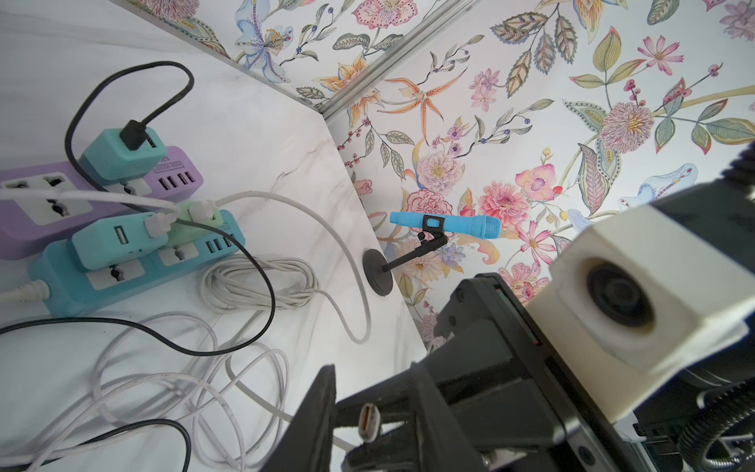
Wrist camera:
Q1. How far would my fingertips travel in a straight line to get to the plug seen at x=370, y=422?
A1. I estimate 1.4 centimeters.

